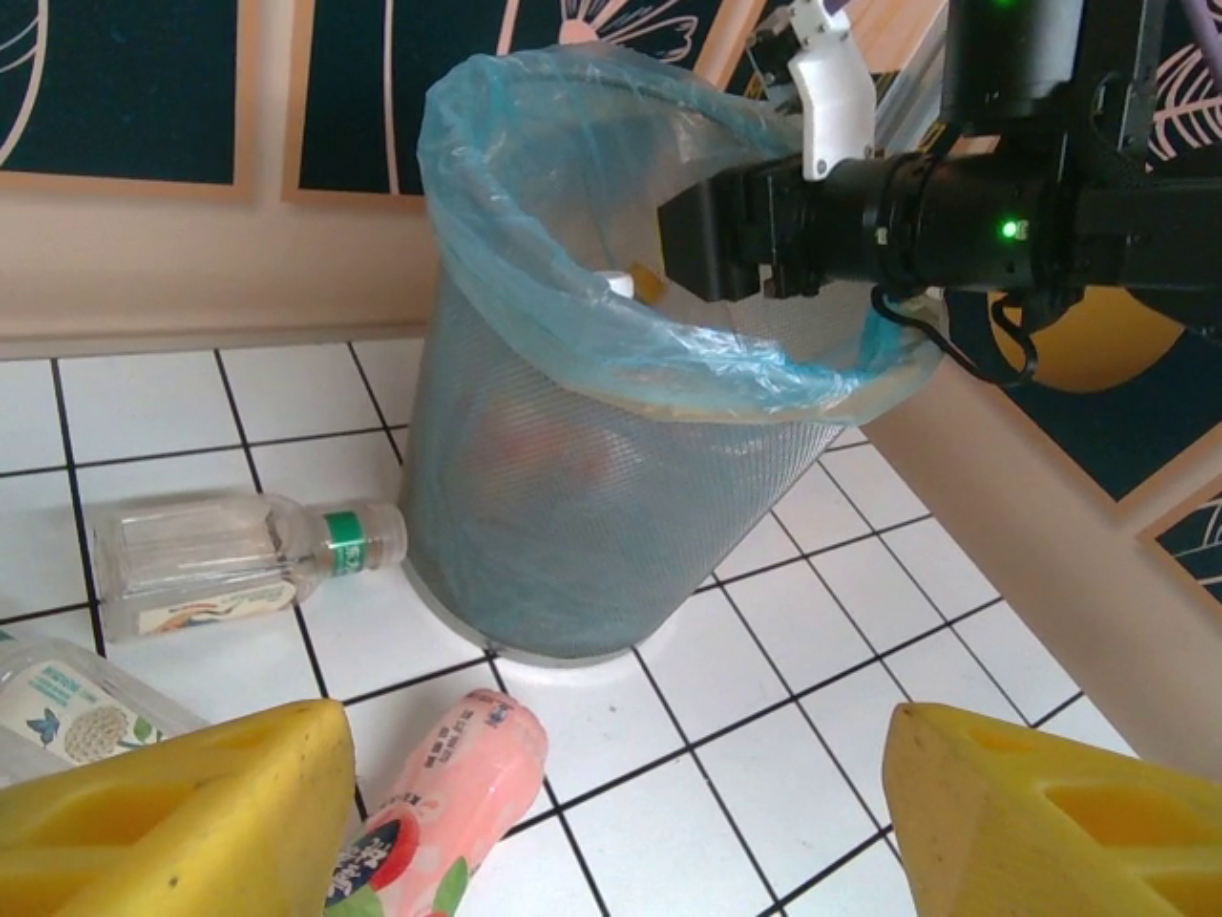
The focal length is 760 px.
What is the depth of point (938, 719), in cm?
8.3
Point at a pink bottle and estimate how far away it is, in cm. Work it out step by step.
Position in the image: (447, 793)
Edge pixels: (393, 788), (486, 855)
Size in pixels = √((486 - 393)² + (855 - 788)²) = 115 px
Actual size ≈ 5.5 cm
Depth = focal length · actual size / size in pixels = 760 · 5.5 / 115 = 36.3 cm
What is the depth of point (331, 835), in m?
0.09
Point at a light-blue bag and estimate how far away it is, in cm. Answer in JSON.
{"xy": [571, 287], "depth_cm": 26.9}
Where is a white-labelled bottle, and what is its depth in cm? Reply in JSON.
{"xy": [58, 700], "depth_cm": 32.3}
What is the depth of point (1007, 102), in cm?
28.1
